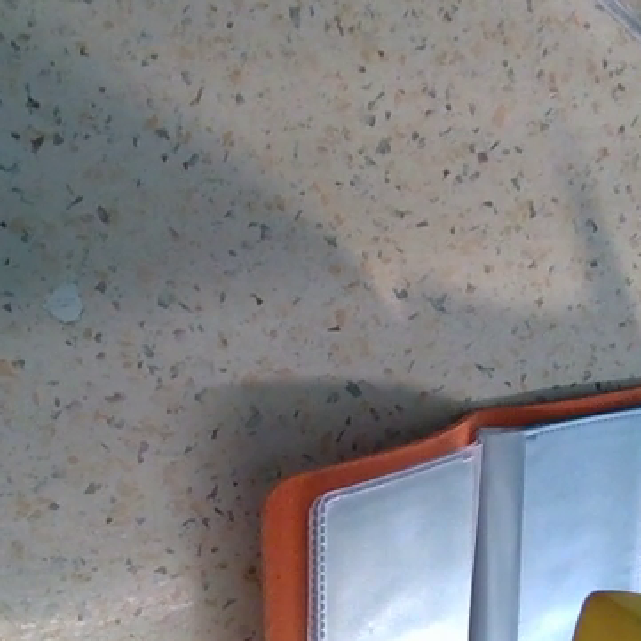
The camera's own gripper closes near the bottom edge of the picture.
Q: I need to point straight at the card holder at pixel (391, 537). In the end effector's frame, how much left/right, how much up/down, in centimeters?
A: 3.6 centimeters to the right, then 3.0 centimeters down.
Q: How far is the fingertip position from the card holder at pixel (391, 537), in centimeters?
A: About 7.1 centimeters.
